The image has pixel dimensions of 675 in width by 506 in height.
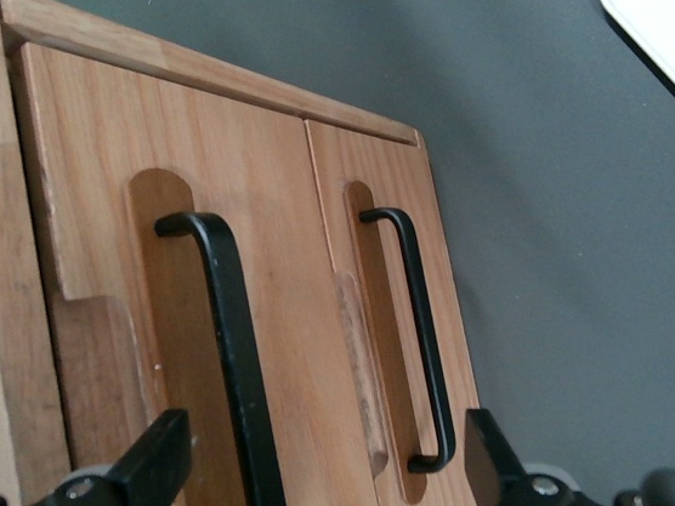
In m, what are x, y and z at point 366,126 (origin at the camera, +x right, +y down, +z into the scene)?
(0.020, -0.088, 0.328)

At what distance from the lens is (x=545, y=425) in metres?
0.37

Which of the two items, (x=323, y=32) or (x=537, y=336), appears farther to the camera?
(x=323, y=32)

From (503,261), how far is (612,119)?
131mm

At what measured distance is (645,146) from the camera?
31.7 centimetres

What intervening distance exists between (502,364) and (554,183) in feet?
0.50

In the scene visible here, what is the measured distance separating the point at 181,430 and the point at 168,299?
0.06 m

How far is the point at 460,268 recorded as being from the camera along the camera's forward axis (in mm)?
402

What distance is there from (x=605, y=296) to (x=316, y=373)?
23.4 centimetres

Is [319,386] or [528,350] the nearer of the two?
[319,386]

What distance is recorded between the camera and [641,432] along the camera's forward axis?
330 mm

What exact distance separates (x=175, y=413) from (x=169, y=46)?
15.3 cm

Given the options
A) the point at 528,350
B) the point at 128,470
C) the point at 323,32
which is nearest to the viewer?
the point at 128,470

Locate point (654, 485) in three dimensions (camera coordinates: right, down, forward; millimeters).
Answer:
(65, 48, 92)

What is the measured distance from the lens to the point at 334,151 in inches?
11.38

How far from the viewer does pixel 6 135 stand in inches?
5.90

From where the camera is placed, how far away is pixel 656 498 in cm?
8.5

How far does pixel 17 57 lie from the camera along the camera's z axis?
16.0 cm

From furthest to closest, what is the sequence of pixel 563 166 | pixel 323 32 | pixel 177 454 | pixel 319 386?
pixel 323 32
pixel 563 166
pixel 319 386
pixel 177 454

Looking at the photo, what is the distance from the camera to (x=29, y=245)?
14.9 cm

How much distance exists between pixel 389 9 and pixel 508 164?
18.4 centimetres

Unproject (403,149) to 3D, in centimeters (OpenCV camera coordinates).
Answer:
(5.2, -8.2, 36.9)

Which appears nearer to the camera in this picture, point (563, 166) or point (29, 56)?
point (29, 56)
